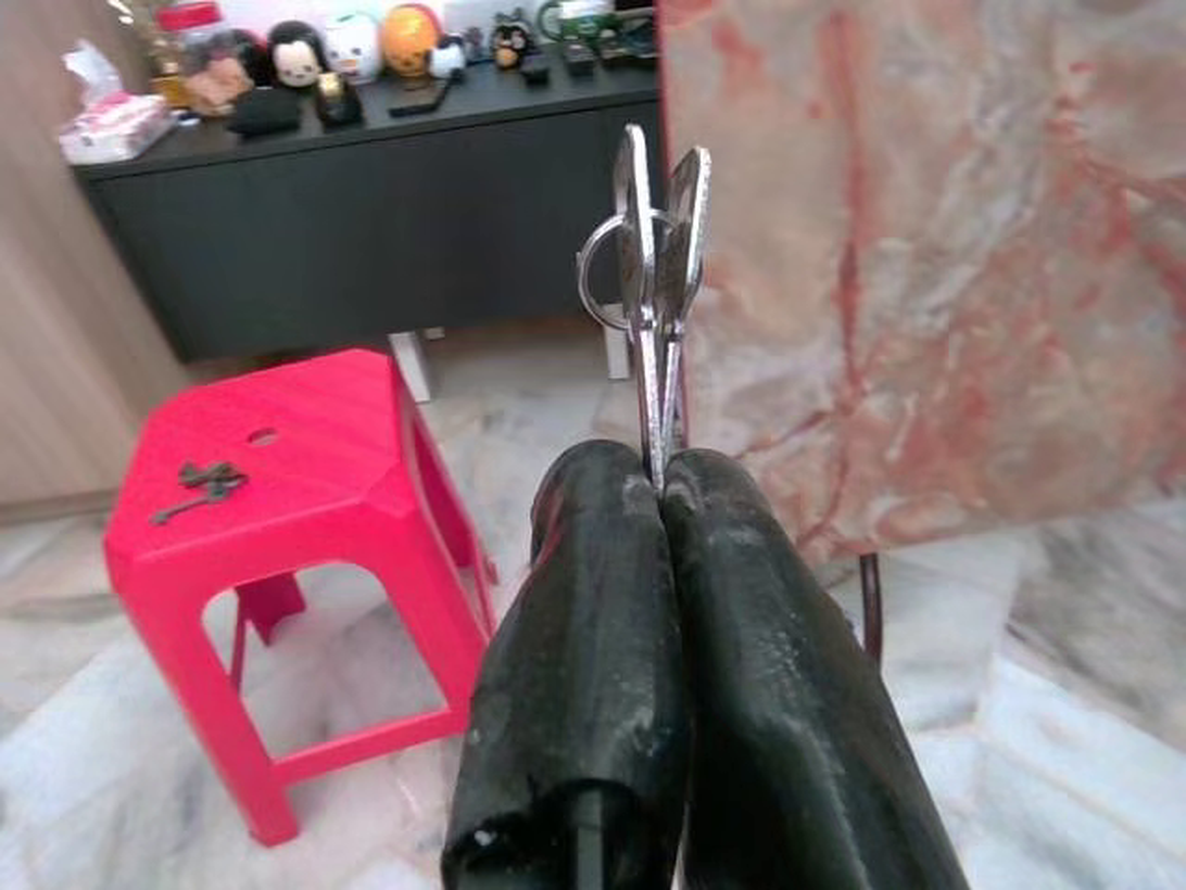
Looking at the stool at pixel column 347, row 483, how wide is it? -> The stool at pixel column 347, row 483 is approximately 367 mm in width.
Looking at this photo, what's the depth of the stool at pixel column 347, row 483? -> Looking through the camera, the stool at pixel column 347, row 483 is about 643 mm away.
